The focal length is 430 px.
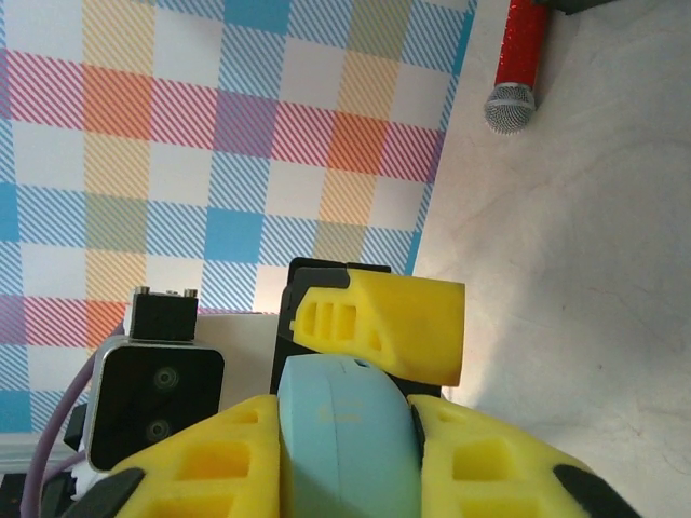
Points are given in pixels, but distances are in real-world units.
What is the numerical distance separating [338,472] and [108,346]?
0.110m

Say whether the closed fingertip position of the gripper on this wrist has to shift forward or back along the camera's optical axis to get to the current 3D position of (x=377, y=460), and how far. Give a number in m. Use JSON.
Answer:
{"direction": "back", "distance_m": 0.023}

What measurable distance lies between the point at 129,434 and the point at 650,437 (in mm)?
336

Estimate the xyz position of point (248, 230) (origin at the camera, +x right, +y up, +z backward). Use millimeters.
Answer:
(-148, 49, -686)

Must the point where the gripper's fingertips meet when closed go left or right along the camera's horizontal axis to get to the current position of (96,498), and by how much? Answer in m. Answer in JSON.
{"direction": "left", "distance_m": 0.034}

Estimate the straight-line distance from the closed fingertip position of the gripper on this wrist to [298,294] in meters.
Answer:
0.064

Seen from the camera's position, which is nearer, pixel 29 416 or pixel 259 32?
pixel 259 32

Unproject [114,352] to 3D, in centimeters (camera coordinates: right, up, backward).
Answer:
(-7.4, -3.0, -13.9)

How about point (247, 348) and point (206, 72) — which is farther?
point (206, 72)

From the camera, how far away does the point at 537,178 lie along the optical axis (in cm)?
43.5

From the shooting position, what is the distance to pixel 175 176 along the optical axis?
635mm

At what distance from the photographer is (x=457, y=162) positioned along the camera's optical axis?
597mm

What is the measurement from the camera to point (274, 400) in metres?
0.087

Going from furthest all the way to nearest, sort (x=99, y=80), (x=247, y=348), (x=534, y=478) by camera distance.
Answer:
(x=99, y=80)
(x=247, y=348)
(x=534, y=478)

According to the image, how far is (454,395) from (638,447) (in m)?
0.256

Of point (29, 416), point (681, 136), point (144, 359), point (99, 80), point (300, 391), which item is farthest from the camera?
point (29, 416)

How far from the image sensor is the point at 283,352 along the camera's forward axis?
16.8cm

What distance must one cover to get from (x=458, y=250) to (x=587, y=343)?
0.237 metres

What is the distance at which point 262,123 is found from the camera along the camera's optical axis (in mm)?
635

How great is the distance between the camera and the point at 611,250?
34.1 cm

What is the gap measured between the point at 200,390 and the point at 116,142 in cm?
56.9

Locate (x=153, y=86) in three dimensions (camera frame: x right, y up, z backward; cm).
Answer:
(-26.1, 24.3, -59.0)

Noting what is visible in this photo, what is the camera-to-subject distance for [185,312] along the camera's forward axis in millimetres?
160

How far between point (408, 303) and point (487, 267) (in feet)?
1.383

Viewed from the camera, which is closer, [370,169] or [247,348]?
[247,348]

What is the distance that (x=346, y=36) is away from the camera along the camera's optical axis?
2.029 ft

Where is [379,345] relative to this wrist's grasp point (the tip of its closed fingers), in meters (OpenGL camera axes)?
(0.009, 0.013, -0.018)
